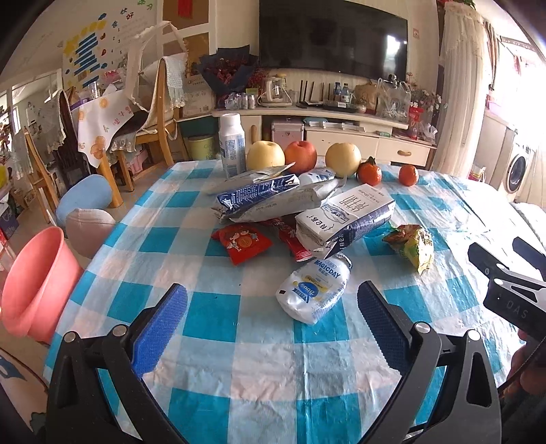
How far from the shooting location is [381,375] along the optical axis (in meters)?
0.141

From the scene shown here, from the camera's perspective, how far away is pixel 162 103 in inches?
39.38

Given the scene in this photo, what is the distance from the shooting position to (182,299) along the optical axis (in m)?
0.102

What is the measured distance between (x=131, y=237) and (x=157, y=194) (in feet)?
0.435

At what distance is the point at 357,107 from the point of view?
1301 millimetres

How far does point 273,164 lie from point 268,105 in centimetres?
112.6

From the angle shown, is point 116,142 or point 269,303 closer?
point 269,303

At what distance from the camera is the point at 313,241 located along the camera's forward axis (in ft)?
0.712

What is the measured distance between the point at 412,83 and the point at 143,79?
2161mm

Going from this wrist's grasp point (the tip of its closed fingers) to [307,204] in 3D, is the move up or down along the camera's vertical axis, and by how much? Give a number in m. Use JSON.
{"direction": "up", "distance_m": 0.057}

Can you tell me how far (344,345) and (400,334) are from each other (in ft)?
0.437

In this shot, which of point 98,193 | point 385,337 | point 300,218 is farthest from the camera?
point 98,193

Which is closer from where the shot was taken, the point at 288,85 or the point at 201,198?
the point at 201,198

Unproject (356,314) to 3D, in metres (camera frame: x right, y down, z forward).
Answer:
(0.088, 0.094, 0.198)

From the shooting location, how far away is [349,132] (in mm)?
1315

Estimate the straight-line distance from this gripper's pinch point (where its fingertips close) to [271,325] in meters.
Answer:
0.089

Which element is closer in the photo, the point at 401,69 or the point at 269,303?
the point at 269,303

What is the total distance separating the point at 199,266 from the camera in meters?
0.249

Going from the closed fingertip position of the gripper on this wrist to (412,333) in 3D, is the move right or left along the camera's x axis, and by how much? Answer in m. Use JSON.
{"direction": "right", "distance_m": 0.055}

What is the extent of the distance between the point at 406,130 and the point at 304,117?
83.9cm

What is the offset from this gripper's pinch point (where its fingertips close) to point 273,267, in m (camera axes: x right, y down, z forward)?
(-0.001, 0.016, 0.120)

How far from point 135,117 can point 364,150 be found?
167.1cm

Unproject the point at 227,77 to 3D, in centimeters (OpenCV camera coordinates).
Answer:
(-31.2, -99.1, 112.7)

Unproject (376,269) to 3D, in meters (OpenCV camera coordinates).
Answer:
(0.132, 0.057, 0.244)

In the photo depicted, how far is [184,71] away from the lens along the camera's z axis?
1163mm

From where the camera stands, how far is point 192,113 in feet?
4.379

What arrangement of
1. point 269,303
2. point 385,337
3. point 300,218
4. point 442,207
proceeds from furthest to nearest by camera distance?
point 442,207
point 300,218
point 269,303
point 385,337
